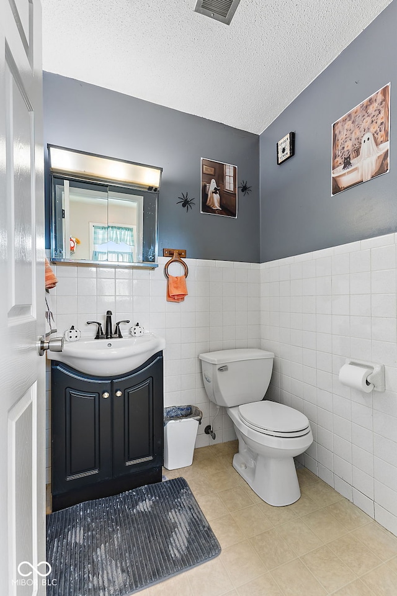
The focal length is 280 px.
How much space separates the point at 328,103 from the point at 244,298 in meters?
1.37

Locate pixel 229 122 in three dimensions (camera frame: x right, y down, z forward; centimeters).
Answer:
(24, -137, 220)

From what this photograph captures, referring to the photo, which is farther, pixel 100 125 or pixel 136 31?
pixel 100 125

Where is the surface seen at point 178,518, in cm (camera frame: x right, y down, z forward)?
(-10, 111, 142)

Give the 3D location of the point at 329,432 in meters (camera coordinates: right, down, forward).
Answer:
(0.77, 0.79, 1.66)

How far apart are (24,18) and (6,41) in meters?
0.27

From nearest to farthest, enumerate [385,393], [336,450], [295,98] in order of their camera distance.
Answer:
1. [385,393]
2. [336,450]
3. [295,98]

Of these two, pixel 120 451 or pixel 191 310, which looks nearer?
pixel 120 451

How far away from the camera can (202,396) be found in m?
2.08

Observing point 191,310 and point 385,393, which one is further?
point 191,310

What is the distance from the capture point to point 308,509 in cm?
148

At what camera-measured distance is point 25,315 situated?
2.11ft

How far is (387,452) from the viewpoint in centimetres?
134

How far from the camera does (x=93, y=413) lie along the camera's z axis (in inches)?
59.4

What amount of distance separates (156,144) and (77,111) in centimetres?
52

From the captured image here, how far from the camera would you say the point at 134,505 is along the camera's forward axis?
4.95ft

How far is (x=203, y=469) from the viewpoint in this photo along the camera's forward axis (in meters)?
1.84

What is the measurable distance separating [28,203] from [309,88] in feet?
6.55

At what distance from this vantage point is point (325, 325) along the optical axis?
1.70 metres

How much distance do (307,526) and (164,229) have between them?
6.20 ft

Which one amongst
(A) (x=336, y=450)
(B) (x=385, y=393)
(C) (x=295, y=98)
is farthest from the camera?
(C) (x=295, y=98)

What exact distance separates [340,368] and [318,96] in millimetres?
1678

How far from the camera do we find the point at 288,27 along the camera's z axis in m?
1.46
